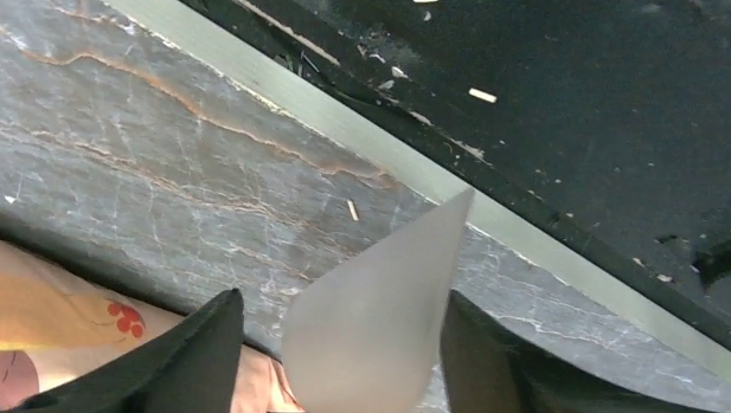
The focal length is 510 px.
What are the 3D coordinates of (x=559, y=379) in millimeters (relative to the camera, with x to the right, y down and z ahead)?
(31, 28, 82)

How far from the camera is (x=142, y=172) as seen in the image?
0.181m

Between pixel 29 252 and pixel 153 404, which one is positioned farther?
pixel 29 252

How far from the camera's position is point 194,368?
0.309 ft

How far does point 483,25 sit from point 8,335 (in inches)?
7.77

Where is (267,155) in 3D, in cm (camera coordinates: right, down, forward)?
(-3.1, -1.6, 16.2)

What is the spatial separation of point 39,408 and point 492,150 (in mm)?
116

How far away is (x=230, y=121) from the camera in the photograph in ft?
0.508

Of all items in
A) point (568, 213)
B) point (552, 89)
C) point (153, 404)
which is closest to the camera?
point (153, 404)

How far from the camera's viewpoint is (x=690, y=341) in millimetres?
189

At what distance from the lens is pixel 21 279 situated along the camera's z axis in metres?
0.203

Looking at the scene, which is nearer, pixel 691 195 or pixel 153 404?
pixel 153 404

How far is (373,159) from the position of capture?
155mm

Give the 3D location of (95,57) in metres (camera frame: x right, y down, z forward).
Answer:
(-0.079, -0.044, 0.148)

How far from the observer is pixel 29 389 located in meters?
0.180

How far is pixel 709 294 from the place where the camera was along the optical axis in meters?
0.150

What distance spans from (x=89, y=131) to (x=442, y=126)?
0.392 ft

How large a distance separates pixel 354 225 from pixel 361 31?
0.073m

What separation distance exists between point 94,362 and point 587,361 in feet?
0.656

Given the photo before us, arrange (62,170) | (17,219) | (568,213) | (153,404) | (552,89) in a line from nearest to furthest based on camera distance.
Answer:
(153,404), (552,89), (568,213), (62,170), (17,219)

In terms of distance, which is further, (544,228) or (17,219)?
(17,219)

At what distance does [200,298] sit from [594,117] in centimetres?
18.9

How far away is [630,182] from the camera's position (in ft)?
0.449
